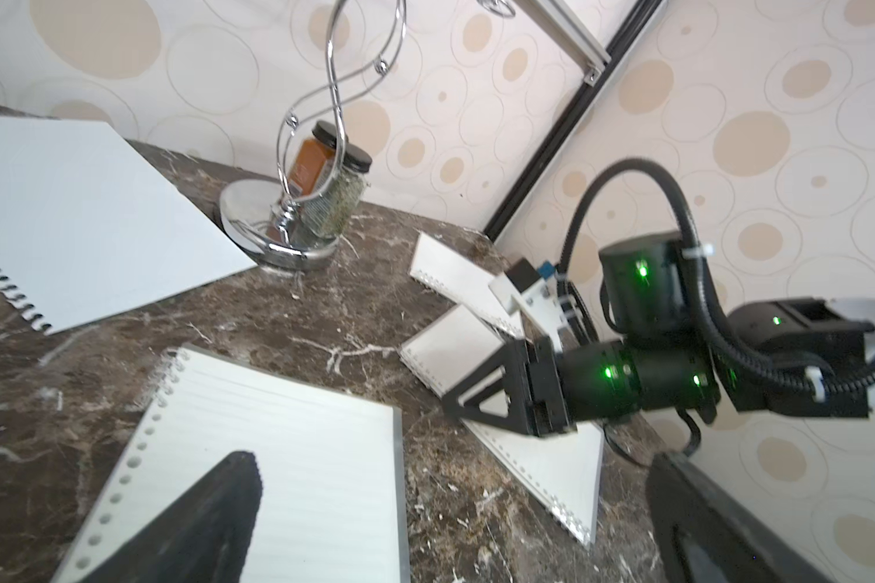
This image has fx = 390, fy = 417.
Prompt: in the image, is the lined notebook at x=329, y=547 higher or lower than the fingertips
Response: lower

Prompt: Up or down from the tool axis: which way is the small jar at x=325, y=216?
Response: down

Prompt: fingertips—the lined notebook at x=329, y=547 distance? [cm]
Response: 21.8 cm

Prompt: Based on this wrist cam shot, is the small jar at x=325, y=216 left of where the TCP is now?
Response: yes

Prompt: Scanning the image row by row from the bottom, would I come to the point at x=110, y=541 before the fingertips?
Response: yes

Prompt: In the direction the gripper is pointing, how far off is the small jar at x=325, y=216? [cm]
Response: 37.1 cm

